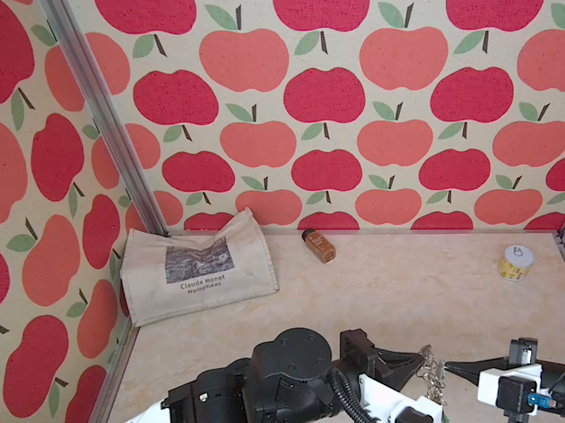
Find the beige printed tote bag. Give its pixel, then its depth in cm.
(165, 277), 103.3 cm
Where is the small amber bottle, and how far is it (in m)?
(318, 245), 1.161 m
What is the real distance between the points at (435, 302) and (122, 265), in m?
0.779
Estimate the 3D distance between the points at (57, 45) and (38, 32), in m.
0.055
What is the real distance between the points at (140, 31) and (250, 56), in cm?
22.2
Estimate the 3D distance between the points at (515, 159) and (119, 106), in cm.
97.9
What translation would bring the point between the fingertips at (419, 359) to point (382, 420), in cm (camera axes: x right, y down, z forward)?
-5.8, 4.0, -11.0
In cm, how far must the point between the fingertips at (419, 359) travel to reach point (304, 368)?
20.9
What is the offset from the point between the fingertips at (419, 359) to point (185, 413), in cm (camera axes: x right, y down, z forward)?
-25.0, 2.7, -12.9
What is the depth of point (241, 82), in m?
0.957
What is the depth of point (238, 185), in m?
1.166
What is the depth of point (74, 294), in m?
0.893
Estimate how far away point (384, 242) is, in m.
1.223
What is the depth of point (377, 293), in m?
1.106
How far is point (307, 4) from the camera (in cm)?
84.9
